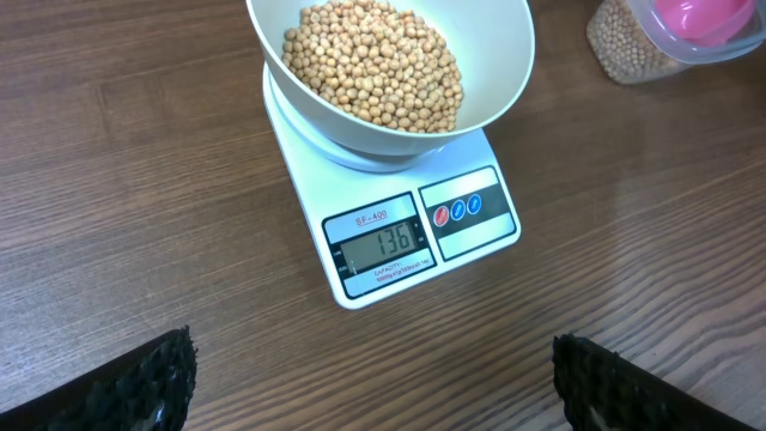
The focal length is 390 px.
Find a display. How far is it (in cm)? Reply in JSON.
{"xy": [389, 241], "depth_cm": 26.0}
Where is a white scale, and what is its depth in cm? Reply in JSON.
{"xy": [411, 214], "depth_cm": 26.8}
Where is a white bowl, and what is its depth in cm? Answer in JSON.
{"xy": [485, 28], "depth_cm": 26.0}
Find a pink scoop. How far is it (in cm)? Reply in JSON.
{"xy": [706, 22], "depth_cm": 33.0}
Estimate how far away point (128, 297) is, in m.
0.230
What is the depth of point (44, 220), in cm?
23.0
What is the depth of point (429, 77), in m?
0.273
